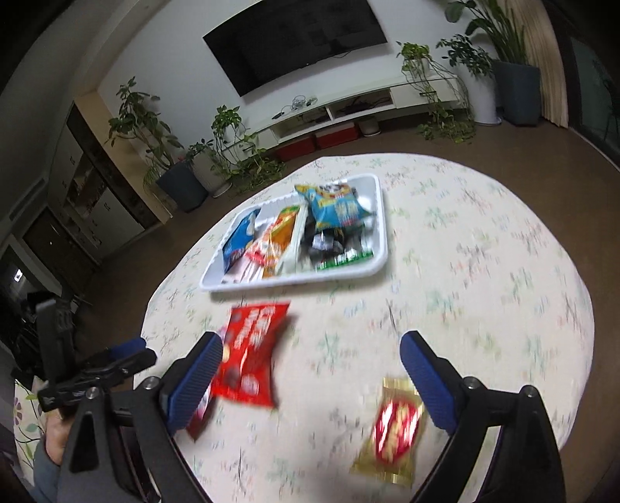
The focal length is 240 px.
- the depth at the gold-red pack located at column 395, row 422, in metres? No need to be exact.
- The z-distance from the camera to the gold-red pack located at column 395, row 422 is 0.14 m.
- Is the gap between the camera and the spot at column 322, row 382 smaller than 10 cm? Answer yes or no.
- No.
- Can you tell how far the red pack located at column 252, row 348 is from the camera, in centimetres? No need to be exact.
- Along the camera's viewing axis, the red pack located at column 252, row 348 is 21 cm out.
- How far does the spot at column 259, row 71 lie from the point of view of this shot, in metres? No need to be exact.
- The depth of the spot at column 259, row 71 is 1.47 m.
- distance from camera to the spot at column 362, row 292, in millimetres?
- The spot at column 362, row 292 sits 249 mm from the camera.
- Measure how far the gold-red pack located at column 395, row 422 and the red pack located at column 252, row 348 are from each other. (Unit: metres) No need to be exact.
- Measured in 3D, the distance from the gold-red pack located at column 395, row 422 to the red pack located at column 252, row 348 is 0.14 m.
